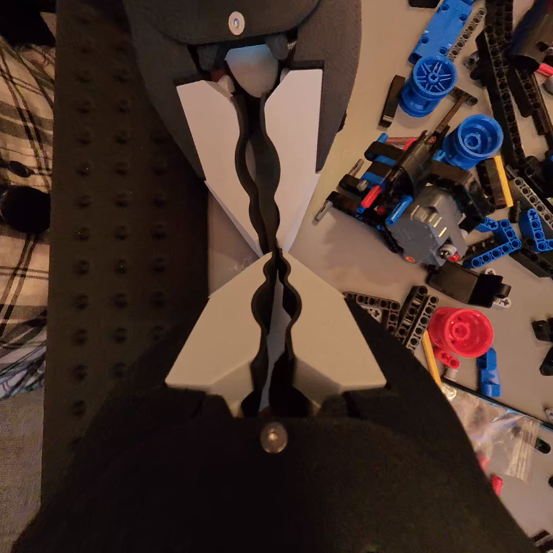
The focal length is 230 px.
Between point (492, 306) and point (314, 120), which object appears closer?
point (314, 120)

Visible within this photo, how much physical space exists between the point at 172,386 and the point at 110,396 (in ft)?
0.050

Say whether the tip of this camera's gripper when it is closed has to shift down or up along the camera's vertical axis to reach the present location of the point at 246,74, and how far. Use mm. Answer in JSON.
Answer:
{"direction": "up", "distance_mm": 86}

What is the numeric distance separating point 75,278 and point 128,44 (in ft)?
0.532

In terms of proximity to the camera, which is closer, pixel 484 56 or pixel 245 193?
pixel 245 193

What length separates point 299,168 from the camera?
118mm

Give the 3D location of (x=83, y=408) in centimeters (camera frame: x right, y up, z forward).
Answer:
(-11.6, -8.0, 14.0)

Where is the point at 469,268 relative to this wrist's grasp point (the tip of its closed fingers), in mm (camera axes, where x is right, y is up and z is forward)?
(139, -9, 15)

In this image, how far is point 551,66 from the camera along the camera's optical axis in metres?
0.180

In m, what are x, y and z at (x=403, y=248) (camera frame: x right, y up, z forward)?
(0.086, 0.019, 0.157)

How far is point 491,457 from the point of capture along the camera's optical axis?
15.3cm

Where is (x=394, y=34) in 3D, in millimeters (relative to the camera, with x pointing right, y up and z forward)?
(93, 192, 184)

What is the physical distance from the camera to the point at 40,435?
2.698ft

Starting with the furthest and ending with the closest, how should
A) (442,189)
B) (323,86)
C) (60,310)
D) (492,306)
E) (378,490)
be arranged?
1. (492,306)
2. (60,310)
3. (442,189)
4. (323,86)
5. (378,490)

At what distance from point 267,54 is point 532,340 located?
0.248 m

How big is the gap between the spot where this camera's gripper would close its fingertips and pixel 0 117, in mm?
211

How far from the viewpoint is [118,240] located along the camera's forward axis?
0.149 metres

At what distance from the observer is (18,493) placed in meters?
0.805

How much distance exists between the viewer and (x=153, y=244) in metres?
0.150

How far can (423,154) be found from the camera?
0.363ft

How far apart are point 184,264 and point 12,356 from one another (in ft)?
0.637

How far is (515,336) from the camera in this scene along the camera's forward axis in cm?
16.7

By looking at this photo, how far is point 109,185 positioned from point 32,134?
0.299 ft

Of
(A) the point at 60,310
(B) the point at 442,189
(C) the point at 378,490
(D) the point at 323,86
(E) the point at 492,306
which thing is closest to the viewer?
(C) the point at 378,490

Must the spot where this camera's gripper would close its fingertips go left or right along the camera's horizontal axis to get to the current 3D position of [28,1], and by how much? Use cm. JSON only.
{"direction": "left", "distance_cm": 31.1}

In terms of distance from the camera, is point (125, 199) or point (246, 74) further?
point (125, 199)

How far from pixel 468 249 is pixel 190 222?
0.198 metres
